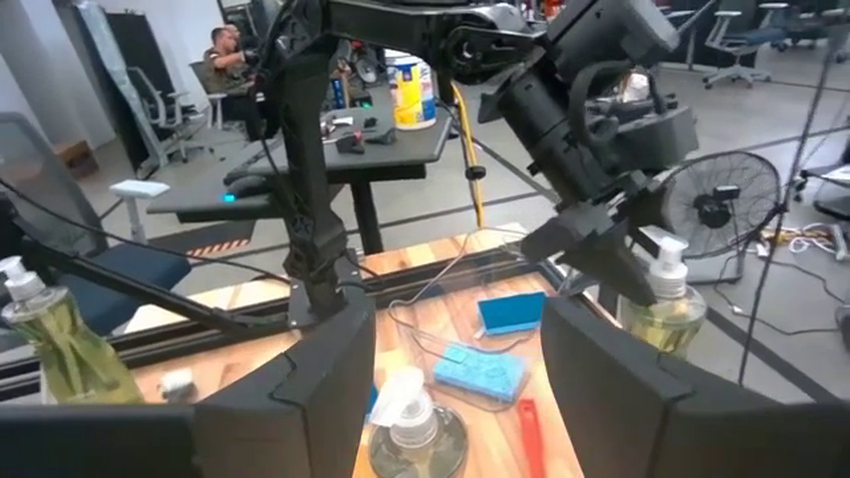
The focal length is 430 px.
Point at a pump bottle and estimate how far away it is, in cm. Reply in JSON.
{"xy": [86, 373], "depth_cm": 52.4}
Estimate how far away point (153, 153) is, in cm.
477.7
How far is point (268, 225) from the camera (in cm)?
312.0
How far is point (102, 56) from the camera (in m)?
4.43
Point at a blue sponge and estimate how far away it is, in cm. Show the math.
Location: (488, 373)
Edges: (442, 358), (521, 382)
Size in pixels = √((521 − 442)² + (382 − 358)²) = 83 px
True size ≈ 10.4 cm
Depth = focal length × true size ÷ size in pixels = 430 × 10.4 ÷ 83 = 53.9 cm
